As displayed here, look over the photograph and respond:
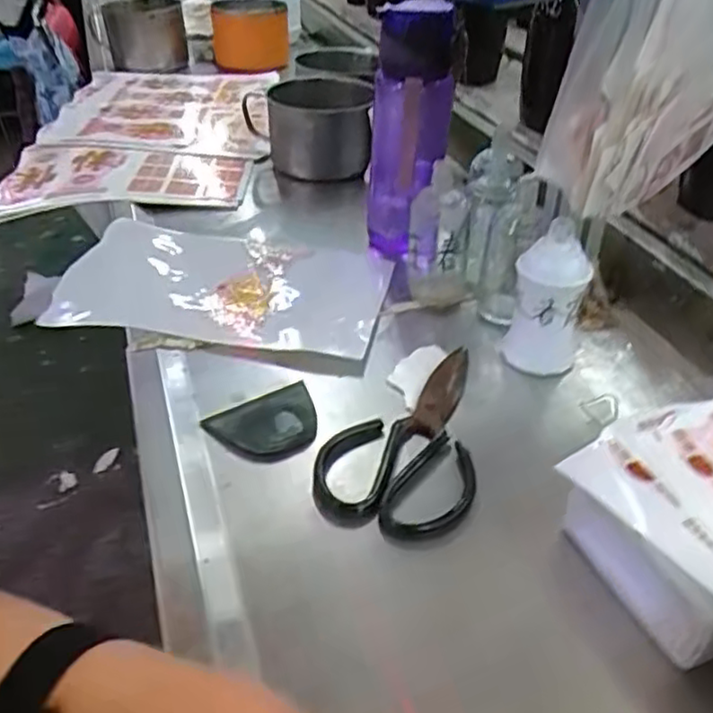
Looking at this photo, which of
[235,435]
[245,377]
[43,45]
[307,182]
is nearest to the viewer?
[235,435]

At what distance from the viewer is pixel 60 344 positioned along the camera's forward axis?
149.6 centimetres

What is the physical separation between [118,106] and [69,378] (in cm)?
83.2

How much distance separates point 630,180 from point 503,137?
187 mm

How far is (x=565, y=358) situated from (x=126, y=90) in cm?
73.0

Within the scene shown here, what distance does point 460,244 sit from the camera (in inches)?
23.53

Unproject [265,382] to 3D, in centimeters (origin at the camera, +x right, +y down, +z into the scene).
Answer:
(-7.0, 2.0, 52.3)

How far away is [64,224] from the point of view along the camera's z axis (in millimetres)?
1911

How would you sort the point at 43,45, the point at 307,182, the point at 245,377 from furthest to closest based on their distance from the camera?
the point at 43,45
the point at 307,182
the point at 245,377

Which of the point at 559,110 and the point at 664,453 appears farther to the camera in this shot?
the point at 559,110

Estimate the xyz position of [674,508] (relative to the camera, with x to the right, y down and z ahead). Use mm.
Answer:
(163, 78, 349)

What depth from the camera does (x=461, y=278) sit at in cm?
61.9

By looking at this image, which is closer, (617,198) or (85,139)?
(617,198)

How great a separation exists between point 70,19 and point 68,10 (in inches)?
1.33

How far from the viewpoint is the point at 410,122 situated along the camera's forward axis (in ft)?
1.953

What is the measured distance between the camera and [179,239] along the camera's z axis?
689 millimetres

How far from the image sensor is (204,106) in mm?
941

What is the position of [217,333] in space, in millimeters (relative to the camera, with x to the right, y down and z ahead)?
(-115, -19, 565)

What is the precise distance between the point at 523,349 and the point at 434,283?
0.378 ft

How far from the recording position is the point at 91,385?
1.573 meters

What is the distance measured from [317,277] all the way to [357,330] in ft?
0.295

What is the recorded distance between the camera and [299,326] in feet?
1.888

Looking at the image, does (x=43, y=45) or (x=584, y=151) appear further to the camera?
(x=43, y=45)
